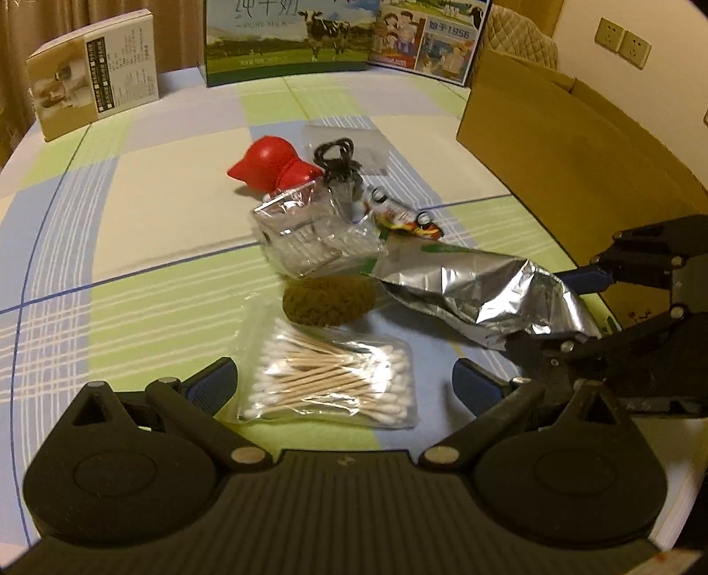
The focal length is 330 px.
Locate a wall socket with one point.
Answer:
[618,32]

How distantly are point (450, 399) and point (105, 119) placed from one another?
1.630 feet

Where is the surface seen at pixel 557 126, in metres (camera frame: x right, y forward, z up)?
(0.190, 0.230, 0.140)

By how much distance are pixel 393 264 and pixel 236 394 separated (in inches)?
4.31

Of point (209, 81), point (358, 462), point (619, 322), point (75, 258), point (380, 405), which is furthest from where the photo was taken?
point (209, 81)

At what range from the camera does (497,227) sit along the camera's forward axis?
0.894ft

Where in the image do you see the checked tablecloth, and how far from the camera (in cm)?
[132,212], 22.4 cm

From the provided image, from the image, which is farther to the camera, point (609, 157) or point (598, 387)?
point (609, 157)

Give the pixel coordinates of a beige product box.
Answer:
[92,73]

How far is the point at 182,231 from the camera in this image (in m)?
0.220

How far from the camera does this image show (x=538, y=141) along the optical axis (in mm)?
258

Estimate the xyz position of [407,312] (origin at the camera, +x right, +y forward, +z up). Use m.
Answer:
(0.038, 0.204, -0.019)

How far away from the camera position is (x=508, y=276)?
0.582 feet

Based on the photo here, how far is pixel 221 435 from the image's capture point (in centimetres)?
6.6

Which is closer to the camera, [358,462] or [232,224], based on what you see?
[358,462]

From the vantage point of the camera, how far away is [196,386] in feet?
0.346

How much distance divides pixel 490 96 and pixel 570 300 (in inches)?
9.70

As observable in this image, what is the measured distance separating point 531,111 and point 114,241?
1.246 feet

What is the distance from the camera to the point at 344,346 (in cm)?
16.4

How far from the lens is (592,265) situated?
0.547ft
